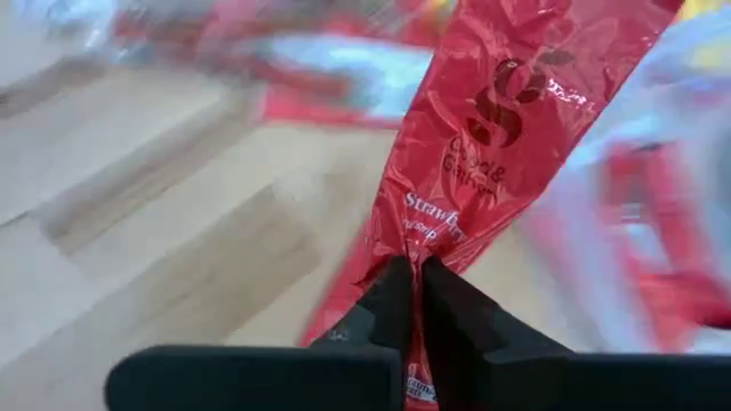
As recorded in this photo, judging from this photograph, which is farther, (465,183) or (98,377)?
(98,377)

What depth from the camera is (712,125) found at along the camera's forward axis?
0.892ft

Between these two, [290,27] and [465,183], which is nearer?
[465,183]

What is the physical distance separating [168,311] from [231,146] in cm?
7.9

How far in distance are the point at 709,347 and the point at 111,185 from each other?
34.8cm

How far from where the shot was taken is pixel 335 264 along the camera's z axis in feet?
0.61

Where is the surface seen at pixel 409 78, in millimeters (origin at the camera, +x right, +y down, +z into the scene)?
(23, -73, 207)

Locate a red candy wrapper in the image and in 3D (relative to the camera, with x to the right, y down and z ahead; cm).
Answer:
[491, 148], at (3.6, -1.8, 10.9)

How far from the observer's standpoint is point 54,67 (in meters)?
0.16

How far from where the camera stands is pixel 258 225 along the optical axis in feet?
0.58

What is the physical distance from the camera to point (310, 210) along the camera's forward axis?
18.4 cm

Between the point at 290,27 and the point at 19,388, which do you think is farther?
the point at 290,27

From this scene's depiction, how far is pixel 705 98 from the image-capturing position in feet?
0.89

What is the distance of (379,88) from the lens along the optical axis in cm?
20.1

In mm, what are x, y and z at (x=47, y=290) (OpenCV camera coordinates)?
(-130, 33, 148)

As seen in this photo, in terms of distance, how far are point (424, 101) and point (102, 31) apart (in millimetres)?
151

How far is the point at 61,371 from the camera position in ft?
0.48

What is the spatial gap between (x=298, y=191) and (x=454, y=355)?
133 millimetres
